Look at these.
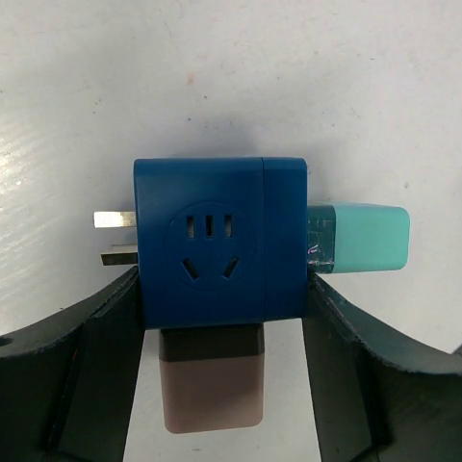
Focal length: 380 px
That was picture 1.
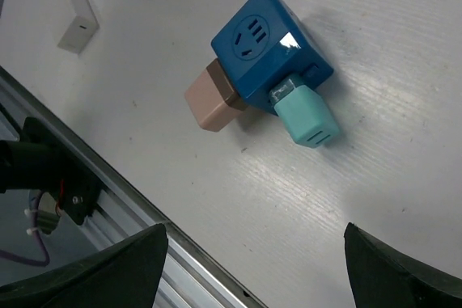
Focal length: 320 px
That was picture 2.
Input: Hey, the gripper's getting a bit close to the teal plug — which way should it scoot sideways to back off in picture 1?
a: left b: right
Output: a
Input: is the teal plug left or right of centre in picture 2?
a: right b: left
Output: a
